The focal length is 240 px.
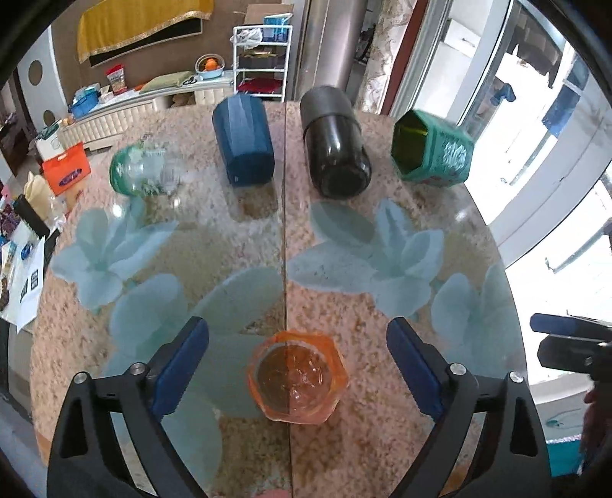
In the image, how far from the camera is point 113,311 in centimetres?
17.1

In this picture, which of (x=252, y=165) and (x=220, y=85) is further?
(x=220, y=85)

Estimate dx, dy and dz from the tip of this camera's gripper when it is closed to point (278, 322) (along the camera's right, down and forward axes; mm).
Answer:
(-19, 22, 62)

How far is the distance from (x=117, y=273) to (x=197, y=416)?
16.2 centimetres

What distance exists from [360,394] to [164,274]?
209 millimetres

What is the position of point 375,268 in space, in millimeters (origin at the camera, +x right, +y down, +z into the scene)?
(75, 14, 229)

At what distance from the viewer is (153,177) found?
0.204m

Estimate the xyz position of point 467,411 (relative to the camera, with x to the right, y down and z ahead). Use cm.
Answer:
(5.0, 4.7, 4.4)

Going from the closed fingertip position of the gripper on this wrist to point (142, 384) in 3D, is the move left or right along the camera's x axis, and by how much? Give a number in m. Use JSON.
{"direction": "left", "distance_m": 0.055}

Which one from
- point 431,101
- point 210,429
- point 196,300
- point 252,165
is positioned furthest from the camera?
point 431,101

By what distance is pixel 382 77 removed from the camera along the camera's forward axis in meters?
1.020

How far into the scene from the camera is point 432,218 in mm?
279

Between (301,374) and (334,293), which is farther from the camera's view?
(334,293)

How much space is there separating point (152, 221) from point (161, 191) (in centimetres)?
3.6

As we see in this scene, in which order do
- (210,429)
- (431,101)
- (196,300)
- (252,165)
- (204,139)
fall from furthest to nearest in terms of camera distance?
(431,101)
(204,139)
(252,165)
(196,300)
(210,429)

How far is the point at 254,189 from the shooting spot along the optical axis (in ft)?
0.866

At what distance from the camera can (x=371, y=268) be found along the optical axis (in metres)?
0.229

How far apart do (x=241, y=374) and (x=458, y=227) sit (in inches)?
12.78

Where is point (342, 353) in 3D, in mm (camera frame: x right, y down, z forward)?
(35, 83, 185)

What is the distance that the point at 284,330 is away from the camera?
7.47 inches

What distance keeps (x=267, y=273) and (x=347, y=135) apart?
6.75 inches

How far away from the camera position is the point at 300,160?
0.300 m

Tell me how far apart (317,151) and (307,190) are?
0.052m

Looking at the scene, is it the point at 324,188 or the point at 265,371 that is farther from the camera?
the point at 324,188

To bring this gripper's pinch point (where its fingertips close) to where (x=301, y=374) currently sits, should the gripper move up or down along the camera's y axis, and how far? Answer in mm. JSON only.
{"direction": "down", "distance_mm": 61}

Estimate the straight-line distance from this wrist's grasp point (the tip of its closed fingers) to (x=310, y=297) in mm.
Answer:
77

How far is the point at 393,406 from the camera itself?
0.533 feet
